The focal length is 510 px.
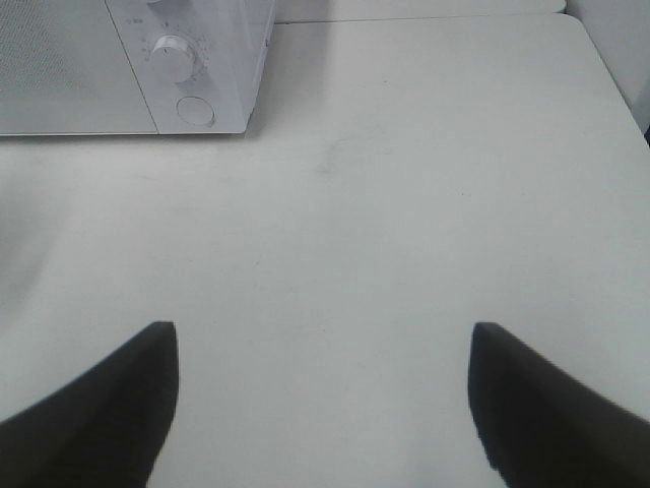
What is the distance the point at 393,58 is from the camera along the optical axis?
622 millimetres

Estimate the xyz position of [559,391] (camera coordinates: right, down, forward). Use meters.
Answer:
(0.040, 0.029, 0.087)

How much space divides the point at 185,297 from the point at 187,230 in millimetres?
73

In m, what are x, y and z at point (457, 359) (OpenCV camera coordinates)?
(0.096, 0.098, 0.370)

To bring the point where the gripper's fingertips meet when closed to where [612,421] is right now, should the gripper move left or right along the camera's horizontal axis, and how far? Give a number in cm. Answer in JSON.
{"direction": "right", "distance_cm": 4.4}

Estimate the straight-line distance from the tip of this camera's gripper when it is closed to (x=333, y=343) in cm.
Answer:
27.1

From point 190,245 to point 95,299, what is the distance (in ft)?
0.287

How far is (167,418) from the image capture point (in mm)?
111

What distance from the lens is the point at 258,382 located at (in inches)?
14.56

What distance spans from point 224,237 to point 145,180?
0.119 meters

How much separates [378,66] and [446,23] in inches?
5.07

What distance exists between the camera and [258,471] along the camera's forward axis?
0.333 metres

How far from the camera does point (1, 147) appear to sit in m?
0.560

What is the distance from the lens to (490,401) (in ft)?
0.357

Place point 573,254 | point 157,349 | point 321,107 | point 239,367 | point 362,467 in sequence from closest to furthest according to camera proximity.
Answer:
point 157,349 → point 362,467 → point 239,367 → point 573,254 → point 321,107

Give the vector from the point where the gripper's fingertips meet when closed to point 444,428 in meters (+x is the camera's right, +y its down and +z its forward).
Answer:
(0.079, 0.104, 0.220)

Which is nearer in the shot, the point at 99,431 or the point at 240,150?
the point at 99,431

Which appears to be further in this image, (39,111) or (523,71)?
(523,71)

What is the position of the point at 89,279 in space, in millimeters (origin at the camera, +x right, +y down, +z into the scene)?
(-202, 47, 439)

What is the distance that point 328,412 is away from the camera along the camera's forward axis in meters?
0.353

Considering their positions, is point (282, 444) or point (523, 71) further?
point (523, 71)

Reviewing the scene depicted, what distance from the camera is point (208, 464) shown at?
1.110ft

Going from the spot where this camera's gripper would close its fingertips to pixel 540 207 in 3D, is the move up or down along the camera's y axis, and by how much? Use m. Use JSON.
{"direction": "up", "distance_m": 0.046}

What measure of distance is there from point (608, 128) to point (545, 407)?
0.517 m

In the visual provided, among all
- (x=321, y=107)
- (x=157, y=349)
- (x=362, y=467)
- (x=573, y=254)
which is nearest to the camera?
(x=157, y=349)

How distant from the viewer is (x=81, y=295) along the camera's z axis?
428mm

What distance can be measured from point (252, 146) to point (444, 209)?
0.211m
